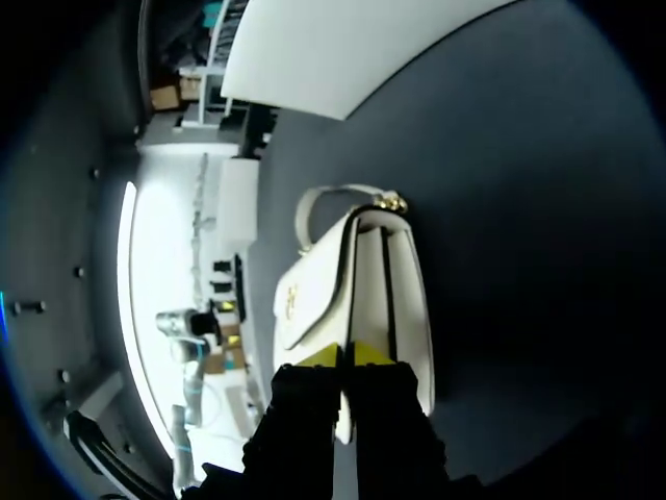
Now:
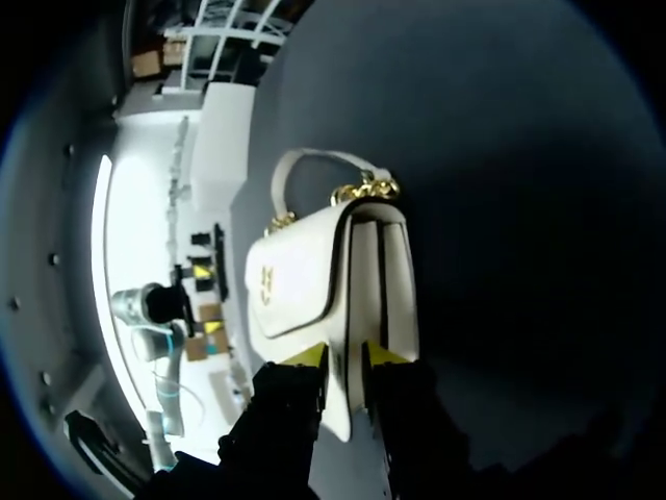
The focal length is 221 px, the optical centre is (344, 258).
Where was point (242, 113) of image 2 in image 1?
[251, 184]
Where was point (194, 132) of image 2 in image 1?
[215, 170]
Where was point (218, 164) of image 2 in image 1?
[235, 227]
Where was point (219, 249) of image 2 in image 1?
[238, 276]
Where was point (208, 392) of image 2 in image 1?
[224, 404]
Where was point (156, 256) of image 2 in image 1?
[180, 280]
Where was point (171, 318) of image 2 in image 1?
[204, 332]
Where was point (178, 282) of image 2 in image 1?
[211, 310]
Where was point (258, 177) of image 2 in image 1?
[263, 243]
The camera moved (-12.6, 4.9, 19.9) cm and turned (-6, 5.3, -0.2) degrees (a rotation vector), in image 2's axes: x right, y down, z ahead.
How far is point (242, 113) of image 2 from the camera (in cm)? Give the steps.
Same point in image 1: (251, 184)
Lens distortion: too large to triangulate
Depth by eye ≈ 45.0 cm
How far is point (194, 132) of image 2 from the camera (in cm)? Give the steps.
Same point in image 1: (215, 170)
Lens distortion: too large to triangulate
Depth by eye ≈ 200.5 cm
